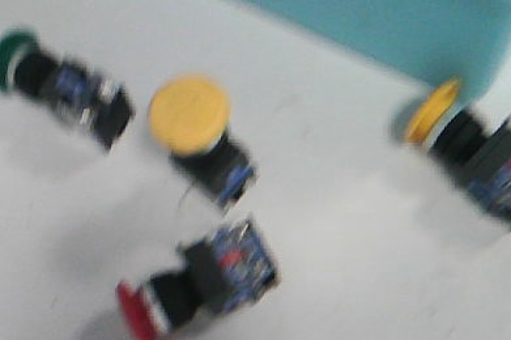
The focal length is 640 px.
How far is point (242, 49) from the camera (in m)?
0.41
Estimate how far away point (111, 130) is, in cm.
38.1
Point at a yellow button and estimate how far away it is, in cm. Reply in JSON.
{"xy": [190, 107], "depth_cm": 31.1}
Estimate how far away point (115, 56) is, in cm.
41.3
